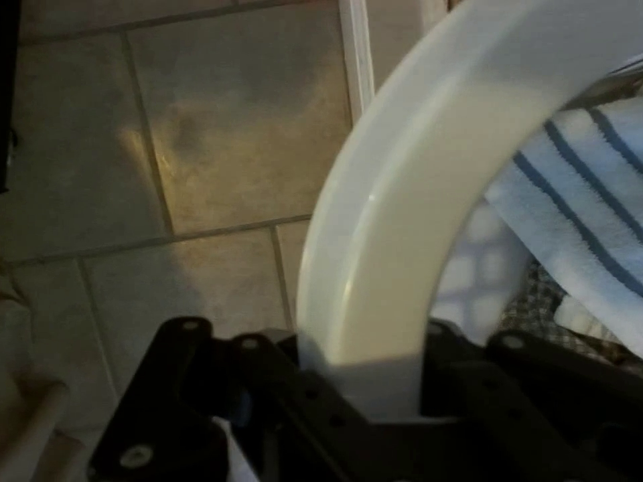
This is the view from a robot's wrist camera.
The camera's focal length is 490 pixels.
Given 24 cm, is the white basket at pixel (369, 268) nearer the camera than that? Yes.
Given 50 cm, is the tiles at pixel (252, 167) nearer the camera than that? No.
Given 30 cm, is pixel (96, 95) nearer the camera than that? No.
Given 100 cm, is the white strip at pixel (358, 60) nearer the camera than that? Yes.
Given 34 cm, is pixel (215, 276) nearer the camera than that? No.
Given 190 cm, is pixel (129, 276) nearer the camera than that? Yes.
